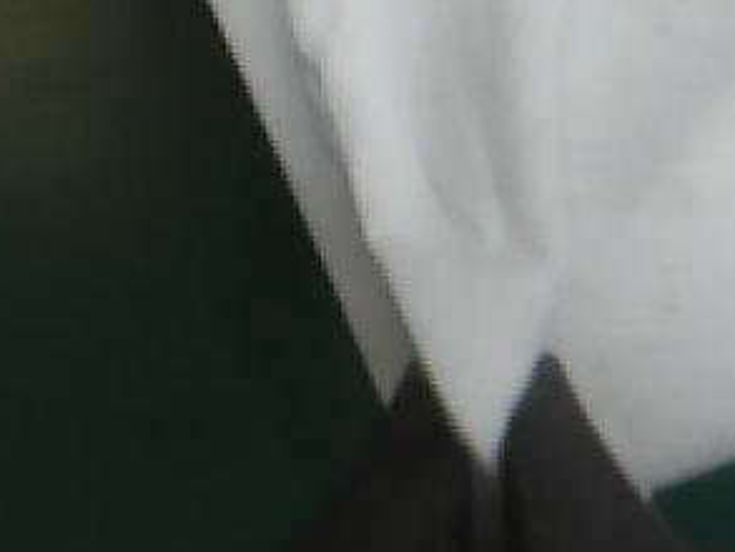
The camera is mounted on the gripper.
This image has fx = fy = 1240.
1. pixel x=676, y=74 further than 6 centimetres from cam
yes
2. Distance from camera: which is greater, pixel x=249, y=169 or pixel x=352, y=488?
pixel x=249, y=169
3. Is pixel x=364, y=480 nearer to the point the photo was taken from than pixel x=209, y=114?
yes
